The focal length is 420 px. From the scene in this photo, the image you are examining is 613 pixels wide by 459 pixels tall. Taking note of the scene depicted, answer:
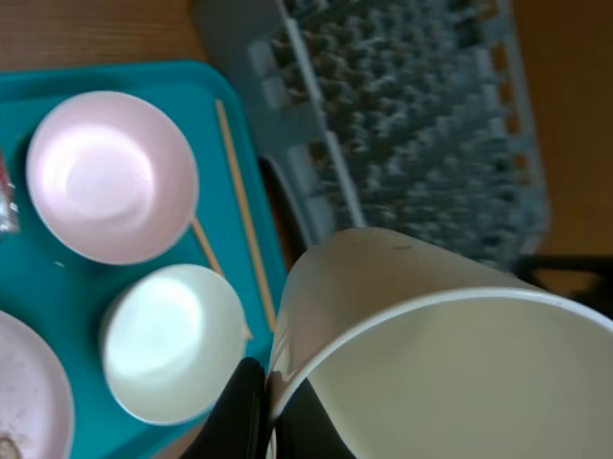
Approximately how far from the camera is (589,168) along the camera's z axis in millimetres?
783

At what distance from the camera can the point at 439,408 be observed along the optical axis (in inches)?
5.14

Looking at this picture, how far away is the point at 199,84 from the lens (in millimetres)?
375

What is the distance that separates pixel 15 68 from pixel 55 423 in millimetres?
252

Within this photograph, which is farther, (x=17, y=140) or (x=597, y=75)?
(x=597, y=75)

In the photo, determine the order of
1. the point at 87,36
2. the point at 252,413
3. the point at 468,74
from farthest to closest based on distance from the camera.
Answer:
1. the point at 468,74
2. the point at 87,36
3. the point at 252,413

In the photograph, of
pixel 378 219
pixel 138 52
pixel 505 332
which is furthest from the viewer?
pixel 378 219

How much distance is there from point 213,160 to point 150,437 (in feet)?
0.816

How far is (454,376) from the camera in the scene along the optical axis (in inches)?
5.17

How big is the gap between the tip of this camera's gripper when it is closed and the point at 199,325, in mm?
272

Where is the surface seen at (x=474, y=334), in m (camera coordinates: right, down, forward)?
(0.050, 0.032, 0.128)

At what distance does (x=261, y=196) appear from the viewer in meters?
0.412

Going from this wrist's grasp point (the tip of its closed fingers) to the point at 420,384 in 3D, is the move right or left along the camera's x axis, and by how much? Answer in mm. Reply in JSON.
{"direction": "right", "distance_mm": 46}

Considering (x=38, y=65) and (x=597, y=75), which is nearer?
(x=38, y=65)

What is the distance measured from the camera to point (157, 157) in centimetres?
31.9

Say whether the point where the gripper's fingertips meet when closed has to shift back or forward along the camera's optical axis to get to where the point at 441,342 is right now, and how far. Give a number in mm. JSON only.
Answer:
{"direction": "forward", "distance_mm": 41}

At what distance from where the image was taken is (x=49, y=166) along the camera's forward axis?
0.840 ft

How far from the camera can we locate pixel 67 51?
0.975ft

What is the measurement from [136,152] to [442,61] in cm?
49.0

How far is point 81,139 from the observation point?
0.278 meters

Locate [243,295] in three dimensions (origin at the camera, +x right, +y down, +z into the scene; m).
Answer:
(-0.063, 0.065, 0.406)

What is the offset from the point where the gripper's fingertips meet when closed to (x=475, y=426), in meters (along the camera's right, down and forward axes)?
(0.058, 0.023, 0.029)

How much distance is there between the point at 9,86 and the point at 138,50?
0.111m

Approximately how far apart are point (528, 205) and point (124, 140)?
0.695 meters

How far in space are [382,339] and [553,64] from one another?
2.713ft

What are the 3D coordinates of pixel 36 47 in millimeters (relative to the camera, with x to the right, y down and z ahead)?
(-196, -132, 282)
